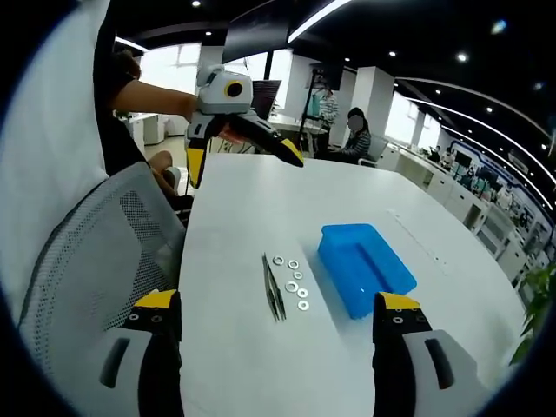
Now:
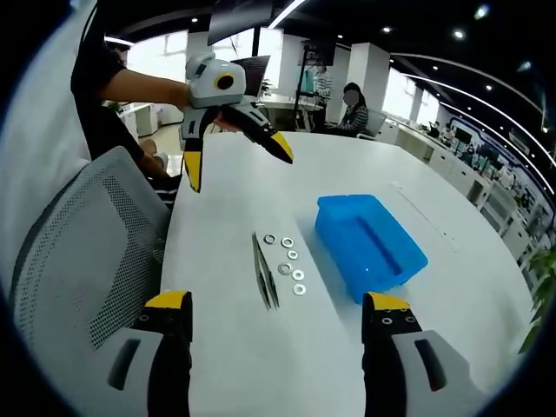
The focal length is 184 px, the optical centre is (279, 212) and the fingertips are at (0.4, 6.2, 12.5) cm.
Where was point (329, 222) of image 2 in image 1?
[331, 248]
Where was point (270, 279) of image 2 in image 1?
[278, 296]
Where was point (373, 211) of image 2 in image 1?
[370, 239]
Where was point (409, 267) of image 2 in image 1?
[400, 289]
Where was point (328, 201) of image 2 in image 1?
[331, 230]
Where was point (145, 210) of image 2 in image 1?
[161, 226]
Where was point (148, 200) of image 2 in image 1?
[165, 216]
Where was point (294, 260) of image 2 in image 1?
[299, 280]
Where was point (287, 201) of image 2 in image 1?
[293, 227]
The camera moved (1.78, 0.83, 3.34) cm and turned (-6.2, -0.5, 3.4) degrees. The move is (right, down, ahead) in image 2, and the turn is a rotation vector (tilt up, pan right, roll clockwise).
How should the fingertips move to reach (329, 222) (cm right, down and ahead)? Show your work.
In image 1: (331, 248)
Lens distortion: small
With the camera's turn undone = (331, 248) rotated by (6.2, 0.5, -3.4) degrees = (333, 225)
Shift in x = 333 - 329 = 4 px, too small to triangulate
Estimated depth ≈ 25.3 cm
Right of the camera ≈ 7.1 cm
Down from the camera ≈ 1.5 cm
Offset = (right, down, depth) - fingertips = (7.1, 1.5, 25.3) - (0.4, 6.2, 12.5) = (6.7, -4.7, 12.8) cm
If I closed now, would that point be between the fingertips? no
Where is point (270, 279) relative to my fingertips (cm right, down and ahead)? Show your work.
In image 1: (278, 296)
Lens distortion: small
With the camera's turn undone = (278, 296) rotated by (6.2, 0.5, -3.4) degrees = (284, 273)
Shift in x = 284 - 270 = 14 px
Pixels from centre = 284 - 279 = 5 px
Depth = (focal length × move right - pixels from centre × move ahead) / shift = (184 × 1.78 - 5 × 3.34) / 14 = (327.52 - 16.7) / 14 = 310.82 / 14 = 22.2 cm
Right of the camera ≈ -1.1 cm
Down from the camera ≈ 8.6 cm
Offset = (right, down, depth) - fingertips = (-1.1, 8.6, 22.2) - (0.4, 6.2, 12.5) = (-1.5, 2.4, 9.7) cm
If I closed now, would that point be between the fingertips? no
